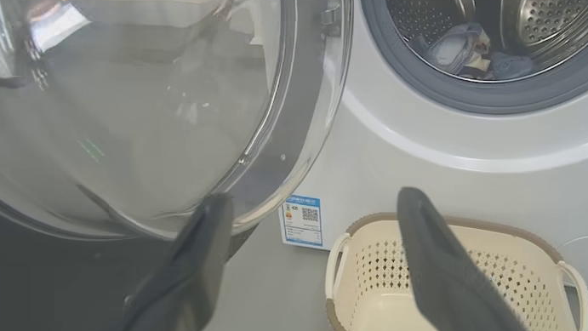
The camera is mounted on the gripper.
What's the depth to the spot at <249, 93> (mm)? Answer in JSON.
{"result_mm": 375}
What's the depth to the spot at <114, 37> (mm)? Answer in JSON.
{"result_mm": 255}
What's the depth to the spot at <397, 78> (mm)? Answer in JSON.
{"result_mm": 512}
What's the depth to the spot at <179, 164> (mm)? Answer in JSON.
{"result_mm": 333}
